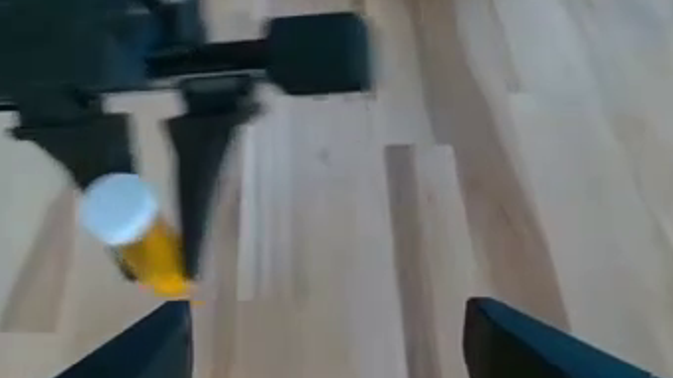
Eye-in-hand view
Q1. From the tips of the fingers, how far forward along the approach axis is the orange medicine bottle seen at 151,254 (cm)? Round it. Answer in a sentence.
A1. Ignoring sideways offset, the orange medicine bottle seen at 151,254 is ahead of the fingertips along the tool axis by 14 centimeters.

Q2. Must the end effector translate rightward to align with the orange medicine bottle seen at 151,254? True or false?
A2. False.

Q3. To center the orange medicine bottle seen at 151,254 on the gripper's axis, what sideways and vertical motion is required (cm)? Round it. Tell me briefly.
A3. The gripper should go 6 centimeters left and 5 centimeters down.

